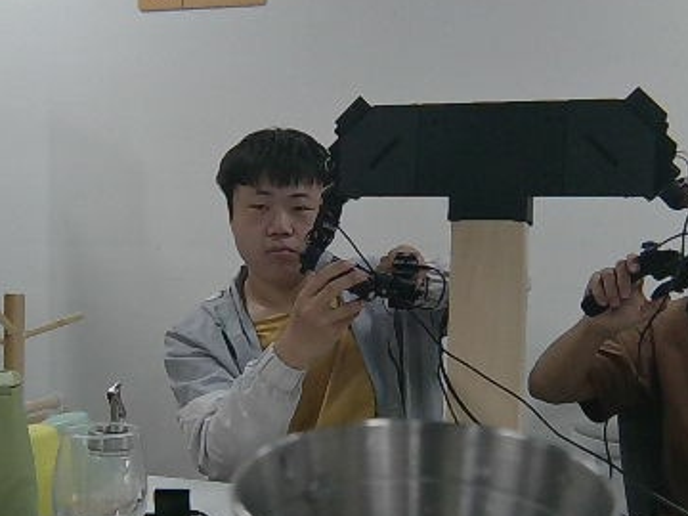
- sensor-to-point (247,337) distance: 1.52 m.
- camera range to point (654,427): 1.52 m.
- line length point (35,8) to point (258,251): 1.64 m.
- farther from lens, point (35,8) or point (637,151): Point (35,8).
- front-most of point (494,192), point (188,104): Point (494,192).
